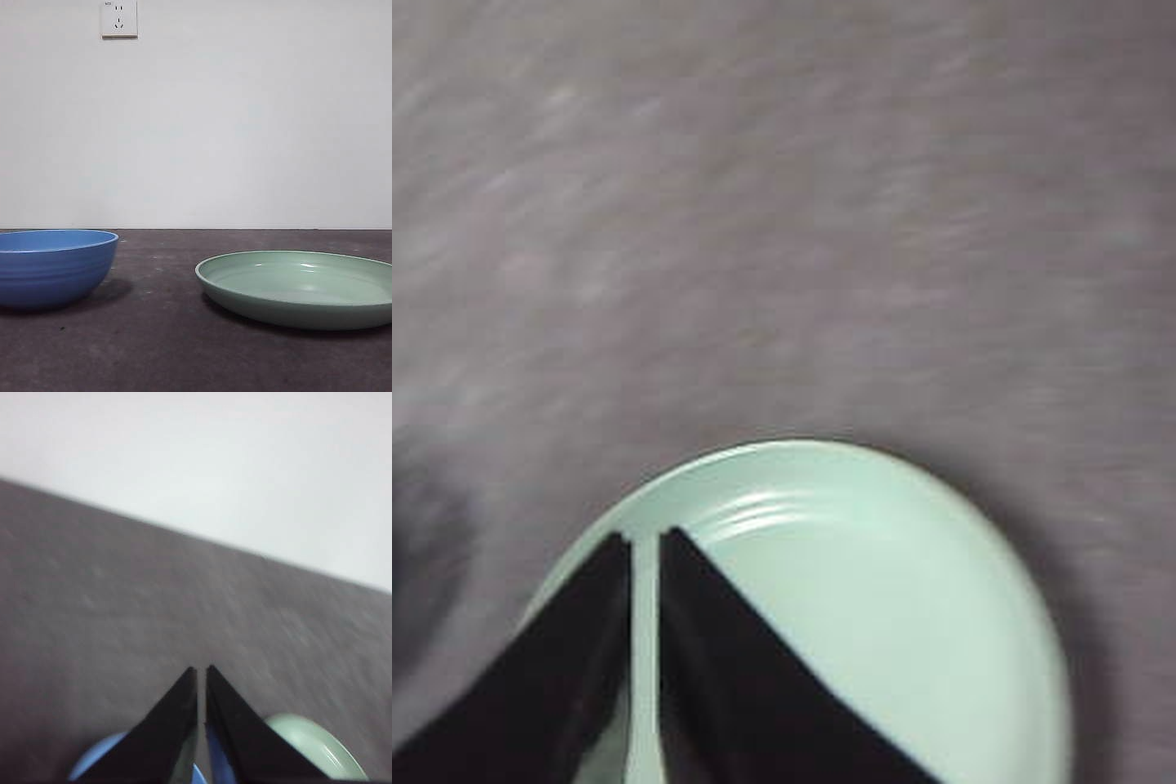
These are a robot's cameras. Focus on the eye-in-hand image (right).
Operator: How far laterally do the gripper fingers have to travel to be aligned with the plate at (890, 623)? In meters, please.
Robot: Right: 0.084 meters.
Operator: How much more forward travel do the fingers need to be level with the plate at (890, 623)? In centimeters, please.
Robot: 20.2 centimeters.
